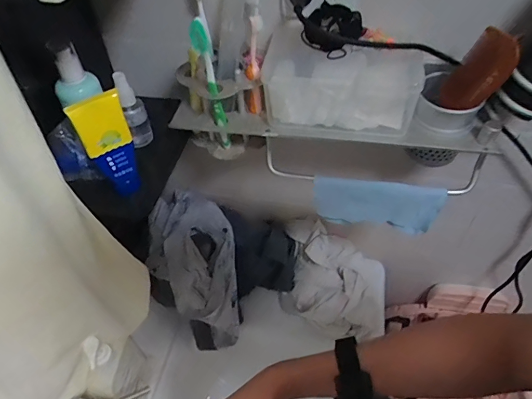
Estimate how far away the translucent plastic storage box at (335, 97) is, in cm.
48.7
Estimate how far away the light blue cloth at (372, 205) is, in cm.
52.3
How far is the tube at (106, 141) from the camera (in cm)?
44.8
